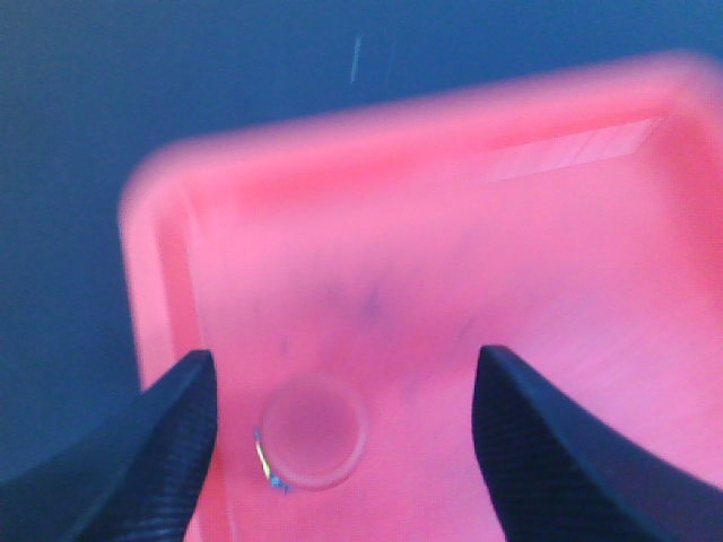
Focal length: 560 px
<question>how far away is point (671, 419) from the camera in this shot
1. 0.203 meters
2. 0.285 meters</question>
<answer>2</answer>
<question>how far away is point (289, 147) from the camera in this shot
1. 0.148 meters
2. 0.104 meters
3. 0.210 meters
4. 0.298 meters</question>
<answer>4</answer>
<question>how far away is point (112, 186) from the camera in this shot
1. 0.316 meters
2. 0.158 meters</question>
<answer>1</answer>
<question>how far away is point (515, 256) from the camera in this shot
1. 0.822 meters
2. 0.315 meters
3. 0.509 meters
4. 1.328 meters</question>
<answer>2</answer>
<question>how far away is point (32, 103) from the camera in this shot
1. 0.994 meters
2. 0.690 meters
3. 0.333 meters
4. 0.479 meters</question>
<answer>3</answer>
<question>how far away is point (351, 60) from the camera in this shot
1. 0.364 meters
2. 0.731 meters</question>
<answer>1</answer>
